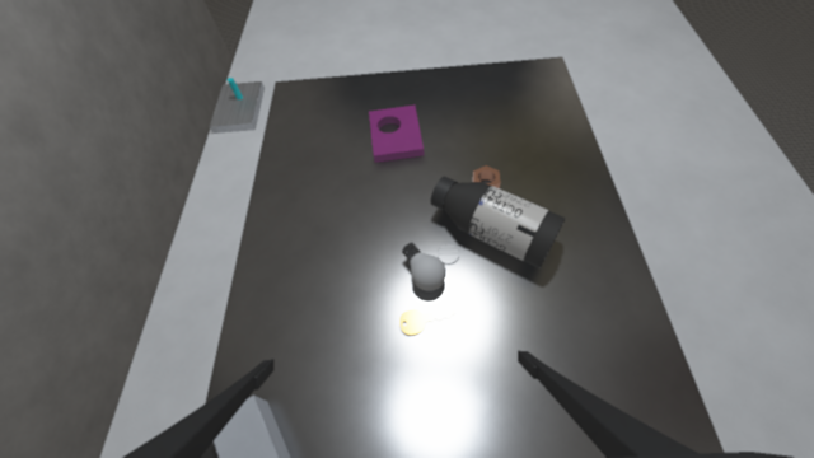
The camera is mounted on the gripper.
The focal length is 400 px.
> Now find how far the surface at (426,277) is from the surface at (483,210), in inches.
roughly 2.9 in
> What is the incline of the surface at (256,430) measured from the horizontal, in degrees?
roughly 0 deg
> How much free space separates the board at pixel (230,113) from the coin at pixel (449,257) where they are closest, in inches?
roughly 10.8 in
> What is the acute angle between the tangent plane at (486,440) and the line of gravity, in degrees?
roughly 90 deg
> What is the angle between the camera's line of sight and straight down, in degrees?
roughly 33 deg
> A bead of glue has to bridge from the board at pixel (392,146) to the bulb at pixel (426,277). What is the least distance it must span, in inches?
roughly 4.6 in
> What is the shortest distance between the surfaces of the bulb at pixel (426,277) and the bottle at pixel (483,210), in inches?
roughly 1.4 in
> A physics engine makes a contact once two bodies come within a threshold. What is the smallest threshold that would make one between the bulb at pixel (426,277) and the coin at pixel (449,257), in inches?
roughly 0.4 in
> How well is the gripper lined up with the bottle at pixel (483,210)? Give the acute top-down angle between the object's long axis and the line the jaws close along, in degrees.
roughly 35 deg
